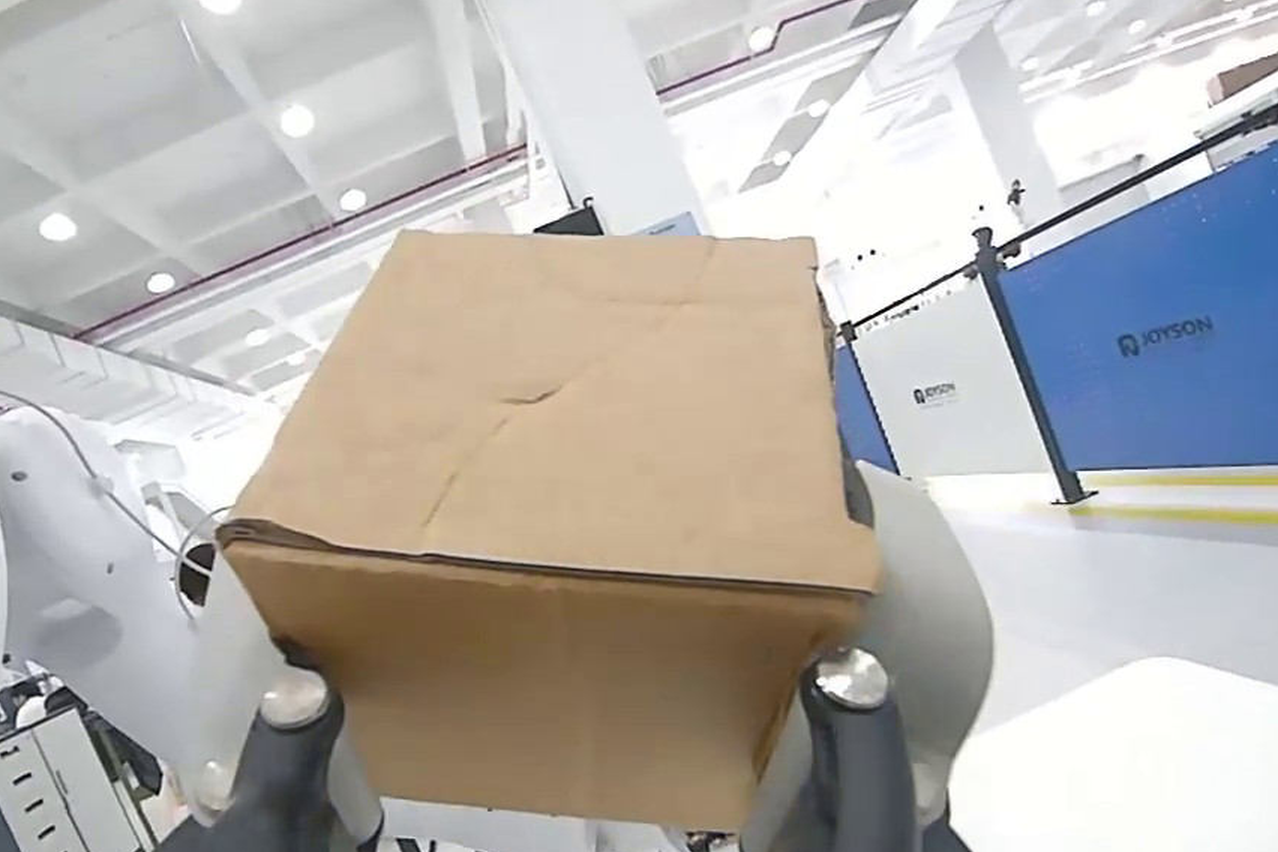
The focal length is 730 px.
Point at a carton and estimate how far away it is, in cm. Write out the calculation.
Location: (561, 525)
Edge pixels: (230, 519), (876, 538)
Apparent span = √((876 − 230)² + (538 − 519)²) = 646 px
Real span ≈ 7.7 cm
Depth = focal length × real span ÷ apparent span = 730 × 7.7 ÷ 646 = 8.7 cm
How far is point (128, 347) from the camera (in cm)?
520.9
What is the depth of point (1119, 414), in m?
2.435
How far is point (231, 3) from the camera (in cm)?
329.5
